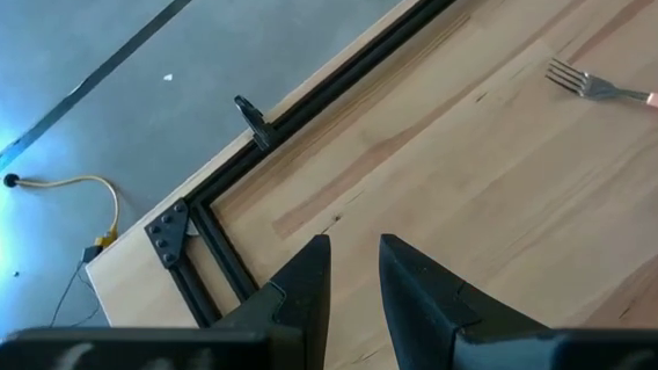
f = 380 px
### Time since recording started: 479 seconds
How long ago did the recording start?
The recording started 479 seconds ago.

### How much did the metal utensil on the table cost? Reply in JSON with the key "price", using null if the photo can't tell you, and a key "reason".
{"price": null, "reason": "The photo doesn't show what it cost."}

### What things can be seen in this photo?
The photo shows a fork, a wooden tabletop, a black metal frame, a yellow cord on a grey floor, and dark gripper fingers.

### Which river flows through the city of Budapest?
The Danube flows through Budapest.

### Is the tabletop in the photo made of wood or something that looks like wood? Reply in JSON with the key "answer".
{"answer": "yes"}

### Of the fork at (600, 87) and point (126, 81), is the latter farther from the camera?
Yep.

